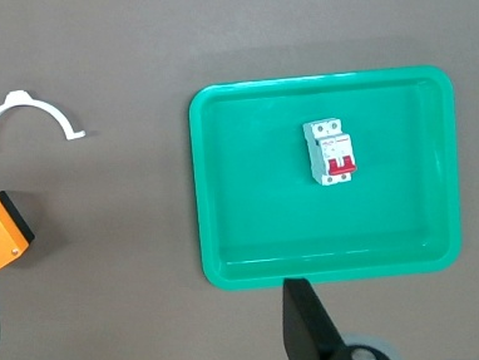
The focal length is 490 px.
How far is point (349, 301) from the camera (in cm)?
64.3
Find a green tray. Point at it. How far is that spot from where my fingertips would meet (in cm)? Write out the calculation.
Where the fingertips would meet: pixel (140, 289), depth ≈ 16.4 cm
Green tray: pixel (320, 78), depth ≈ 60.1 cm
Ahead = object depth − fingertip depth = 60.1 − 16.4 = 43.7 cm
Right of the fingertips ≈ 19.4 cm
Down from the fingertips ≈ -10.2 cm
Distance = √(ahead² + right² + down²) = √(43.7² + 19.4² + (-10.2)²) = 48.9 cm
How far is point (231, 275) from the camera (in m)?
0.620
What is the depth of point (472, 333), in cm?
64.7
